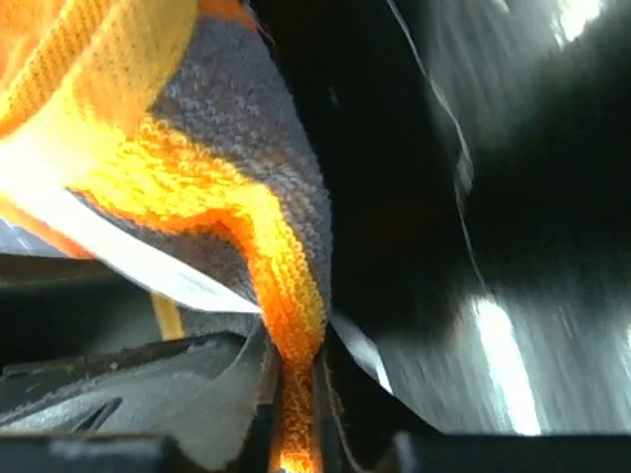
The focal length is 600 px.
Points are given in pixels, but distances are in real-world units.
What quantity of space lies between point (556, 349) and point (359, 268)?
4.8 centimetres

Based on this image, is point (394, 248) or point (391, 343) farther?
point (391, 343)

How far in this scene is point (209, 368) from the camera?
14.2 cm

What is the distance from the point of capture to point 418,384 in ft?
0.51

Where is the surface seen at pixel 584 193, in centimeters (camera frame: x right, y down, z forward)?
(4.2, -0.7, 9.4)

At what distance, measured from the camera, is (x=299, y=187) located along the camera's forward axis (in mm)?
112

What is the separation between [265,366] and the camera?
108mm

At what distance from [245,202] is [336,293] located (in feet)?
0.18

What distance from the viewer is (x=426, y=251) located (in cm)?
12.5

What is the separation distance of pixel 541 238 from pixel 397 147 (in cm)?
3.1

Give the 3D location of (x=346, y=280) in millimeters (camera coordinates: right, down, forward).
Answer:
(8, 11, 150)

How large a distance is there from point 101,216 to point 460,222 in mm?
67

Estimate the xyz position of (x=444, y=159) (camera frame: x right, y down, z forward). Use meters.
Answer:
(0.023, -0.014, 0.108)

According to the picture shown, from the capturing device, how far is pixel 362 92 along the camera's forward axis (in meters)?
0.11

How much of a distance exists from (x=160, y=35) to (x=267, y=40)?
2.8 centimetres

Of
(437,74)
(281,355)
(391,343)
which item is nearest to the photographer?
(437,74)

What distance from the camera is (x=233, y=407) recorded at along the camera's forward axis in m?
0.09

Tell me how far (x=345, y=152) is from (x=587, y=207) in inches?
1.91

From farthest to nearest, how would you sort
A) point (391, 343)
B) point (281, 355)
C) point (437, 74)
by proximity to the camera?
point (391, 343)
point (281, 355)
point (437, 74)

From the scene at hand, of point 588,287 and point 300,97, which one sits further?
point 300,97

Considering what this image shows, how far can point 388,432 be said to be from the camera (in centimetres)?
7.8

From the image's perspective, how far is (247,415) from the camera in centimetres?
8.5

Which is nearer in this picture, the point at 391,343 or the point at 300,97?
the point at 300,97
